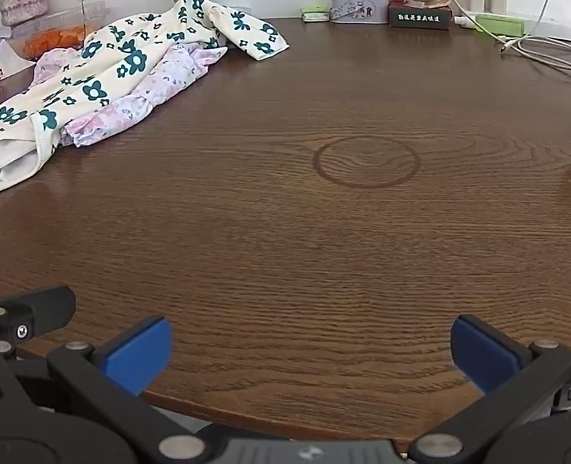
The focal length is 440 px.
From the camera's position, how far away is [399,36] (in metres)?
0.630

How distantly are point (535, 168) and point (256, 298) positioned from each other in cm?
24.2

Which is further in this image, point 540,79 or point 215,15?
point 215,15

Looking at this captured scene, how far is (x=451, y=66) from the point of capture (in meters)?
0.502

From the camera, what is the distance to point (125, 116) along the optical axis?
42.3 cm

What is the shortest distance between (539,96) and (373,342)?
38.8 cm

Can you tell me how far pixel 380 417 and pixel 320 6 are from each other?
0.818m

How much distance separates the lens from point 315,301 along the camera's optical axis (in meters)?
0.228

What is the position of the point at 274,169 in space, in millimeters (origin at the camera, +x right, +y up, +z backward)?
(-8, 48, -336)

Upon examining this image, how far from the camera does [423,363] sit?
0.619ft

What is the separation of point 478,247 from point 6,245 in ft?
1.108

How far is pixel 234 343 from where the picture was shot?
21.1 centimetres

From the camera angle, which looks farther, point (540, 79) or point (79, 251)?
point (540, 79)

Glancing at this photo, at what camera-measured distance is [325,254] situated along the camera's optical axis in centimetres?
25.6

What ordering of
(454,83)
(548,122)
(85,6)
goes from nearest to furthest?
(548,122) < (454,83) < (85,6)

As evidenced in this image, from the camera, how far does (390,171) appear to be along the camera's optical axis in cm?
31.8

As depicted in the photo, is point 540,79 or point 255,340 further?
point 540,79

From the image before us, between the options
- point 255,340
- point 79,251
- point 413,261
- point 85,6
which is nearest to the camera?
point 255,340

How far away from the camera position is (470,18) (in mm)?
649

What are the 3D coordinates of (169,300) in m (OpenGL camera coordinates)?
(-0.065, -0.038, -0.238)

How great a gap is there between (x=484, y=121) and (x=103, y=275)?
13.70 inches

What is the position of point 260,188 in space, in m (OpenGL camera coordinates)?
(-0.018, 0.031, -0.317)

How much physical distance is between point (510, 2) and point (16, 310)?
2.884ft
